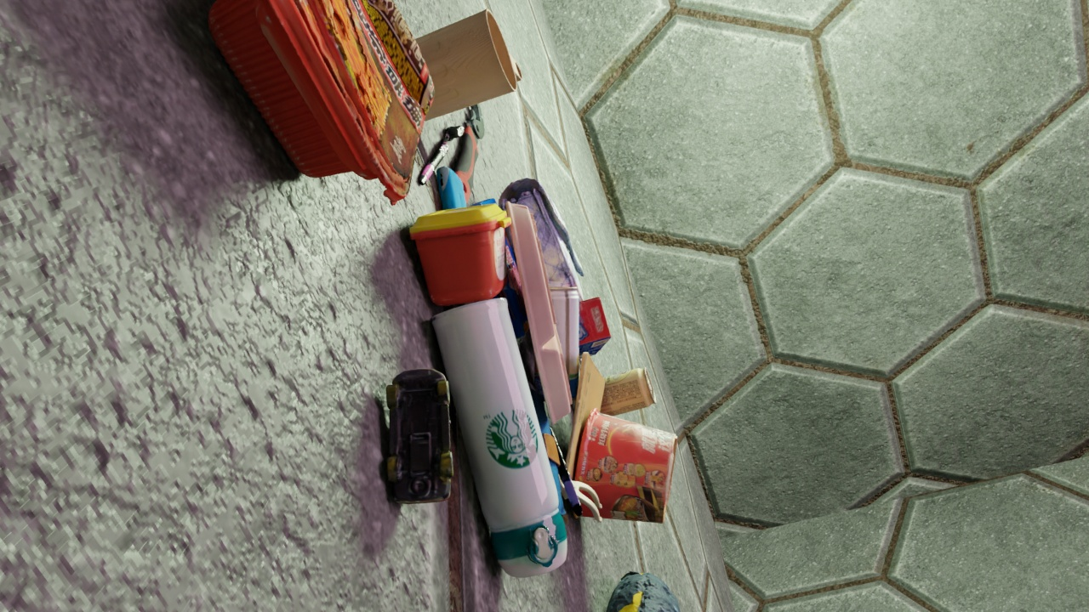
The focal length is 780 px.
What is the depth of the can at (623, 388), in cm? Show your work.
Edge pixels: (599, 400), (650, 385)
Actual span across the view ≈ 7.7 cm
Apparent span = sqrt((650 - 599)^2 + (400 - 385)^2) = 53 px
Distance = focal length * actual span / apparent span = 780 * 7.7 / 53 = 113.3 cm
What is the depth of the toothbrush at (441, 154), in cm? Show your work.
Edge pixels: (461, 126), (418, 185)
Actual span across the view ≈ 7.7 cm
Apparent span = sqrt((461 - 418)^2 + (185 - 126)^2) = 73 px
Distance = focal length * actual span / apparent span = 780 * 7.7 / 73 = 82.3 cm
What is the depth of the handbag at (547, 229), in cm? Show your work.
Edge pixels: (512, 182), (577, 287)
Actual span across the view ≈ 16.3 cm
Apparent span = sqrt((577 - 512)^2 + (287 - 182)^2) = 123 px
Distance = focal length * actual span / apparent span = 780 * 16.3 / 123 = 103.4 cm
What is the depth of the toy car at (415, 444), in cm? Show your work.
Edge pixels: (419, 368), (419, 503)
Actual span across the view ≈ 9.0 cm
Apparent span = 503 - 368 = 135 px
Distance = focal length * actual span / apparent span = 780 * 9.0 / 135 = 52.0 cm
